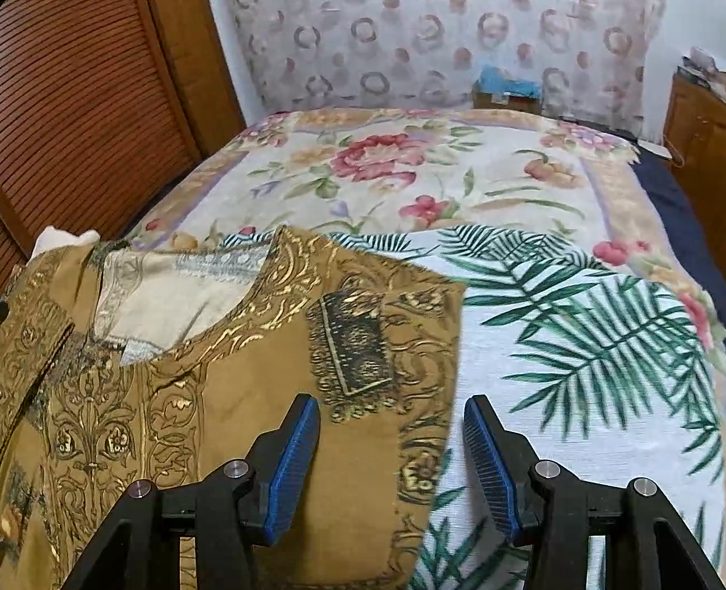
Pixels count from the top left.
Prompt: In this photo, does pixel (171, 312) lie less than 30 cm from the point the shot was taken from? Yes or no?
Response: yes

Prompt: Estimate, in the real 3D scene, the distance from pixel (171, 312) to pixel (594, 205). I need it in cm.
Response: 70.5 cm

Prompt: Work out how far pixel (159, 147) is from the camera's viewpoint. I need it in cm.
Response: 91.6 cm

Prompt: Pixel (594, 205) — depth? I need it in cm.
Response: 56.0 cm

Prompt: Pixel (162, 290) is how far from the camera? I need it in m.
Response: 0.188 m

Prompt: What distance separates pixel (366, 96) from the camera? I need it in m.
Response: 1.617 m

